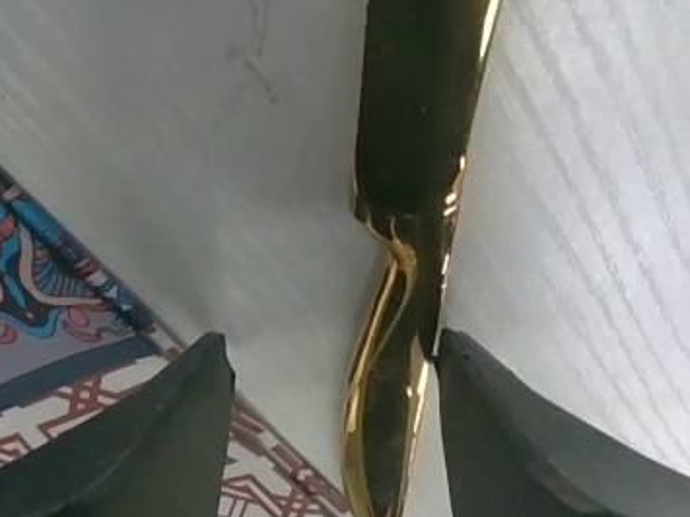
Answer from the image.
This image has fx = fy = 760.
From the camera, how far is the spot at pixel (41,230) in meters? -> 0.133
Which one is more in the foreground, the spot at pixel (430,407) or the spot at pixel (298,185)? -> spot at pixel (298,185)
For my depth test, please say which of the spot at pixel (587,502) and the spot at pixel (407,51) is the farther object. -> spot at pixel (407,51)
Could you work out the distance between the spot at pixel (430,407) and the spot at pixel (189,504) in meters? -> 0.076
